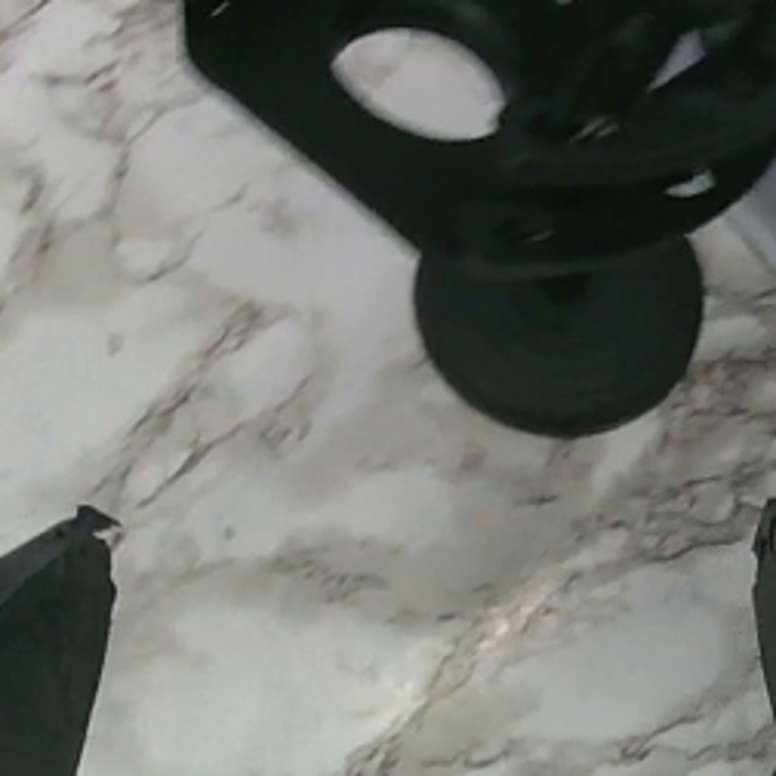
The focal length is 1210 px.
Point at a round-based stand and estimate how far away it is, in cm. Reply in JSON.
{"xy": [555, 355], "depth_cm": 44.6}
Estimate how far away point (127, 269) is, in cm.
46.1
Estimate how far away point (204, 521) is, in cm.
43.4
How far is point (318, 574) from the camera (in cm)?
43.1
